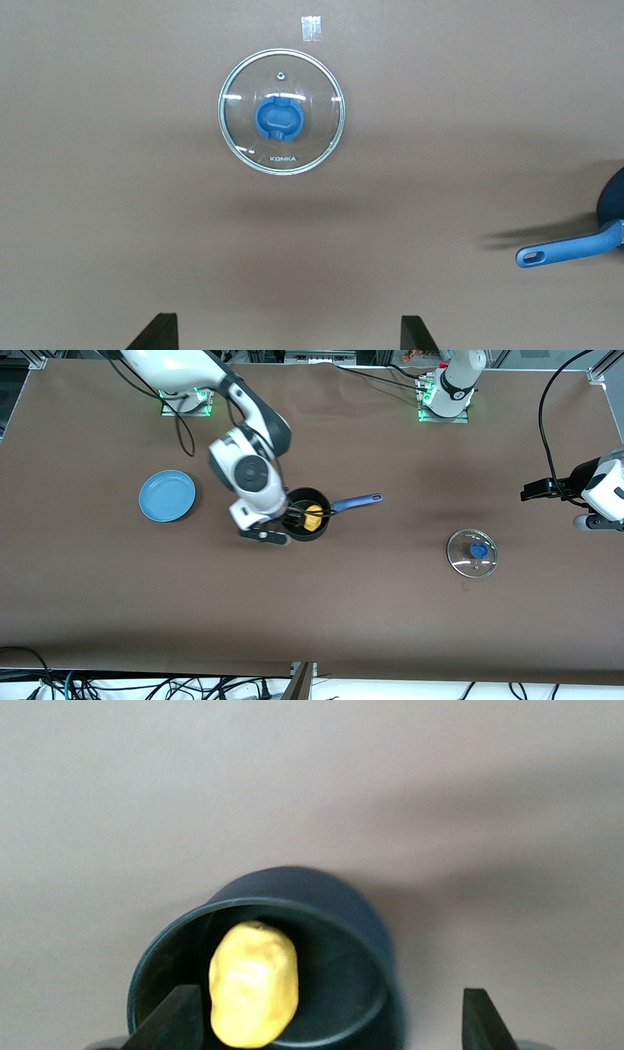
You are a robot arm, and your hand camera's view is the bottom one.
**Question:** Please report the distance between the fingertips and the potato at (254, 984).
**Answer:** The potato at (254, 984) is 140 mm away.

